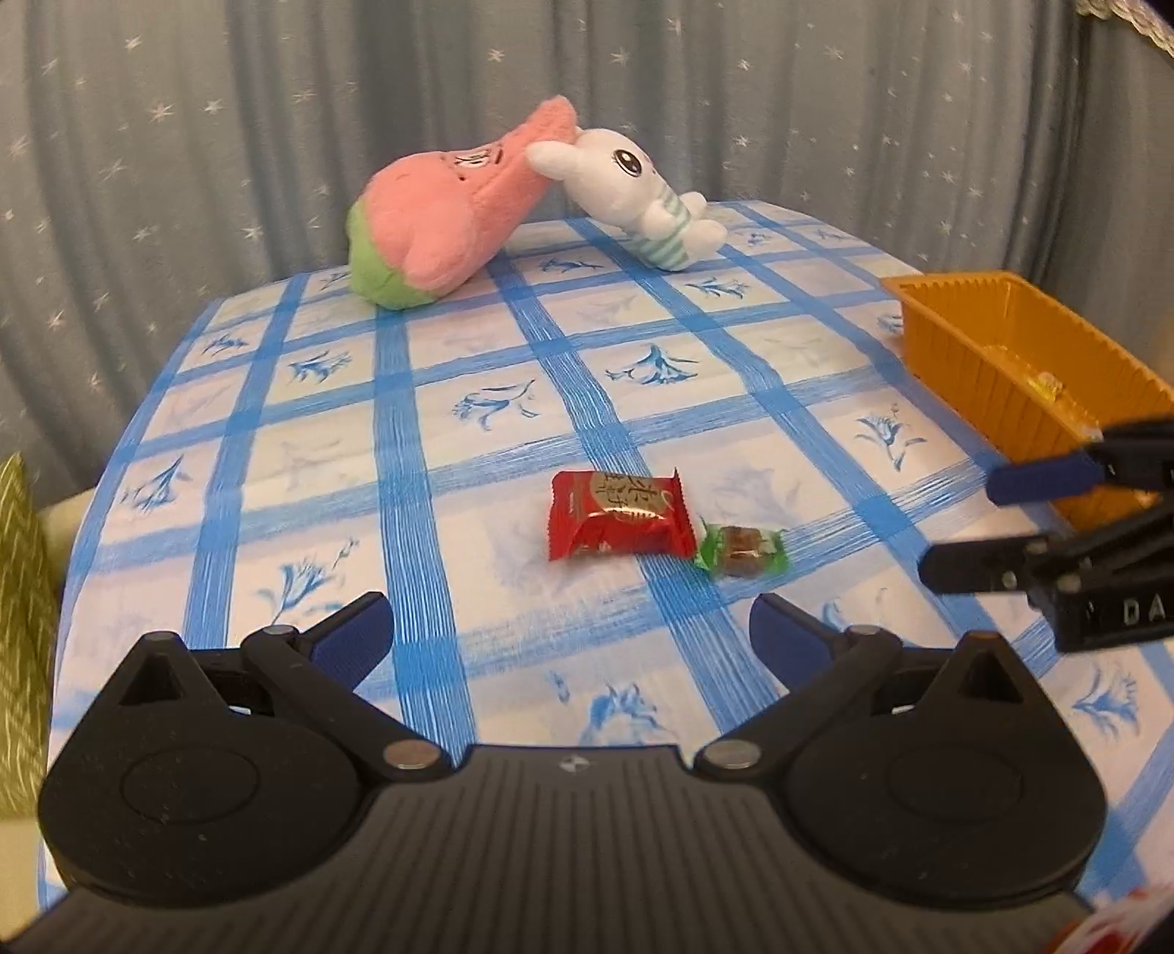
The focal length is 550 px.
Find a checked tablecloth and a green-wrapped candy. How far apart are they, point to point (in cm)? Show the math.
Checked tablecloth: pixel (454, 469), depth ≈ 30.1 cm
Green-wrapped candy: pixel (744, 551), depth ≈ 23.3 cm
Difference in the image plane ≈ 14.6 cm
Depth difference = 30.1 − 23.3 = 6.8 cm
Straight-line distance = √(difference in the image plane² + depth difference²) = √(14.6² + 6.8²) = 16.1 cm
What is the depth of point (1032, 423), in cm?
24.3
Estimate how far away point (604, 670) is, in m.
0.209
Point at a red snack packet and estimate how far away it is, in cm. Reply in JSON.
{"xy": [619, 514], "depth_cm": 23.7}
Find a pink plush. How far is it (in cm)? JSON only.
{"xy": [454, 212], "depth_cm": 39.7}
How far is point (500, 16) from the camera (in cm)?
45.7
